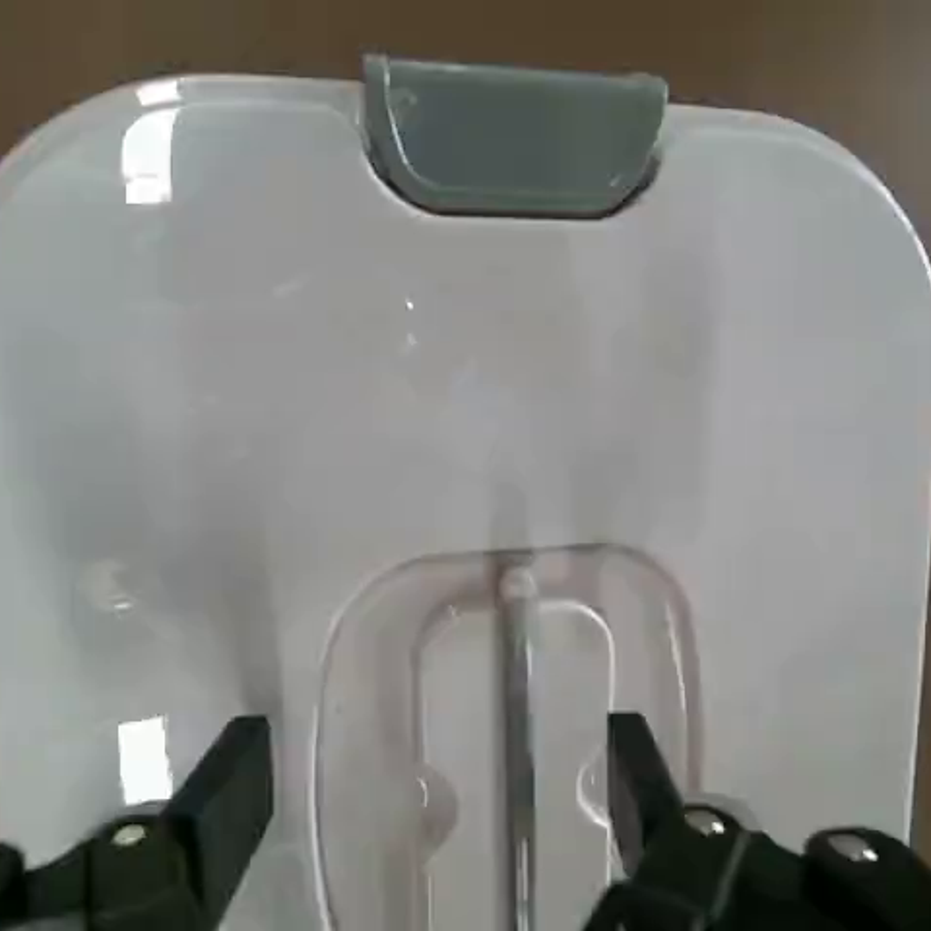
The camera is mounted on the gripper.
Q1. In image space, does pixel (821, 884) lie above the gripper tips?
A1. No.

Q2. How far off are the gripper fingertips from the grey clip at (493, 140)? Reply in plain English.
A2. The grey clip at (493, 140) sits 12.3 centimetres from the gripper's fingertips.

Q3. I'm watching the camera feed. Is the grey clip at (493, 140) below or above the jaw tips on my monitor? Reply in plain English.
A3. In the picture, the grey clip at (493, 140) is above the jaw tips.

